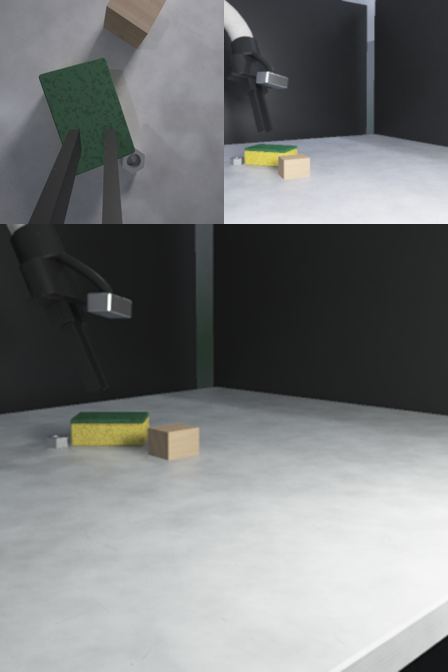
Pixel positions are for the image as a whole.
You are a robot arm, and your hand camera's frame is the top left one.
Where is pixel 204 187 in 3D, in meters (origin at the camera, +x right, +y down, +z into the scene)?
(0.124, 0.102, 0.188)

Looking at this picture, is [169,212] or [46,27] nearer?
[46,27]

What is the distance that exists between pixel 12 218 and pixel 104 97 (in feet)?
0.541

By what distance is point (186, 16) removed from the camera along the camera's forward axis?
0.183 meters

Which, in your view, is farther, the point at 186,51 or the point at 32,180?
the point at 186,51

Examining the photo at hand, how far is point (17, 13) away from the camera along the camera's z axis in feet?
0.498

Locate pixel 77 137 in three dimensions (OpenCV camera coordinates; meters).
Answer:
(-0.021, 0.016, 0.085)

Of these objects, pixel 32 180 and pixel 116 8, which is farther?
pixel 32 180

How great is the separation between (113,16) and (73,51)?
0.056 m

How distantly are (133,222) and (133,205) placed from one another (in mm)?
21

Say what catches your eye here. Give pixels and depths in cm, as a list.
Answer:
- nut [135,164]: 16.5 cm
- block [131,18]: 13.6 cm
- sponge [87,109]: 12.8 cm

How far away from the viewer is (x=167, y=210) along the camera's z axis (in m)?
0.179

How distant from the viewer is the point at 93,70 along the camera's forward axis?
12.9 cm

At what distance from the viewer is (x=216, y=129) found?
190mm

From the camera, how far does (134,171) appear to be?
158 mm

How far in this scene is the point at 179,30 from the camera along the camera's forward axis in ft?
0.597

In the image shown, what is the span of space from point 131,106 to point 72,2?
0.139m

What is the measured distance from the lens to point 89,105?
128 millimetres
